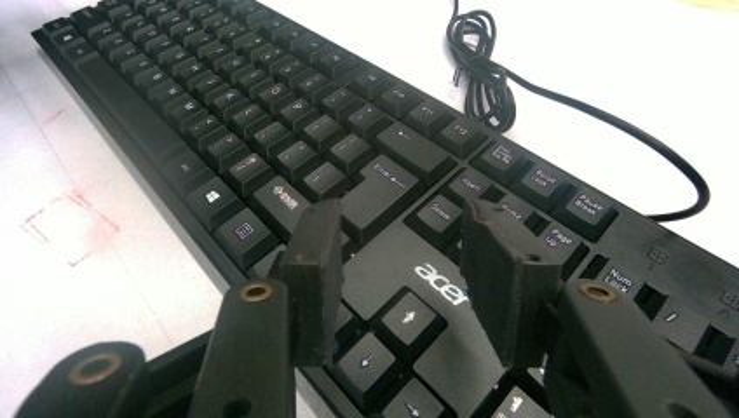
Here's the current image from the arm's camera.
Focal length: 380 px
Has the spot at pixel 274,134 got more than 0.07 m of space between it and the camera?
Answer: Yes.
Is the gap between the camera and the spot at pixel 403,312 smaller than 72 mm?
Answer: No.
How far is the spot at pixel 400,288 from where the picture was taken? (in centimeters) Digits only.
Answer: 13.1
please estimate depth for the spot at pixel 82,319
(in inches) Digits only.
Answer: 5.7
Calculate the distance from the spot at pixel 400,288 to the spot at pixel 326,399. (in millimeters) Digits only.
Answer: 42
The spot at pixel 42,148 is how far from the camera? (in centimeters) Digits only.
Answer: 20.6
